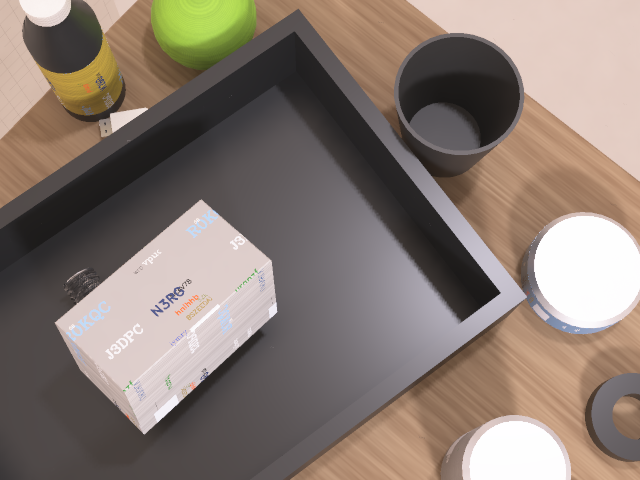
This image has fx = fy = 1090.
the can at (x=582, y=273) depth: 0.77m
the bottle at (x=74, y=57)/the surface at (x=597, y=32) farther from lens: the surface at (x=597, y=32)
foreground pick, the cup at (x=456, y=101) vs the box at (x=171, y=315): the box
